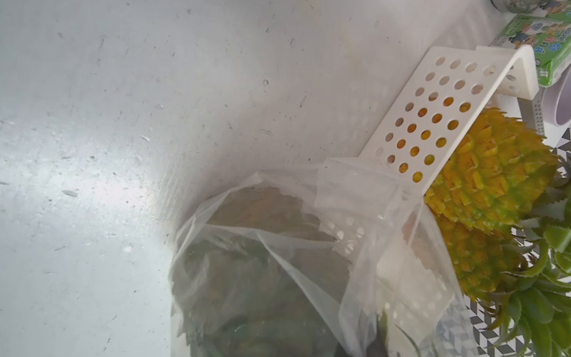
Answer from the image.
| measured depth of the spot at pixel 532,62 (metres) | 0.17 |
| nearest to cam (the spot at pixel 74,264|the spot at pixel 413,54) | spot at pixel 74,264 |
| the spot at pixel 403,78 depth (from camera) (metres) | 0.23 |
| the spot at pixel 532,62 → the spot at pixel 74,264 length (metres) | 0.33 |
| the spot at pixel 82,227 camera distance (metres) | 0.18 |
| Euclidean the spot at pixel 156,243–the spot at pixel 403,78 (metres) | 0.23 |
